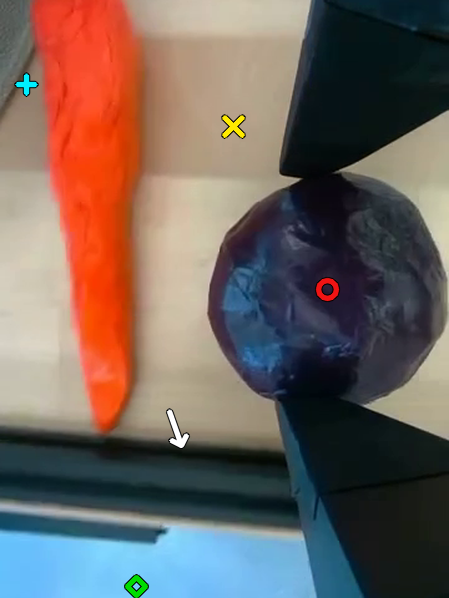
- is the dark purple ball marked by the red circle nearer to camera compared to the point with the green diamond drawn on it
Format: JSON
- {"estimate": true}
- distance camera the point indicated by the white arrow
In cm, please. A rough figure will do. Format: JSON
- {"estimate_cm": 14}
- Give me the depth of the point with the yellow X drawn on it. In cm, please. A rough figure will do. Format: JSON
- {"estimate_cm": 14}
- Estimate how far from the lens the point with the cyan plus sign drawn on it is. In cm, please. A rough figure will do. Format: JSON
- {"estimate_cm": 13}
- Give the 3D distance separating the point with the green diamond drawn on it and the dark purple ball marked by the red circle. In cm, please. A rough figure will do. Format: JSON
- {"estimate_cm": 13}
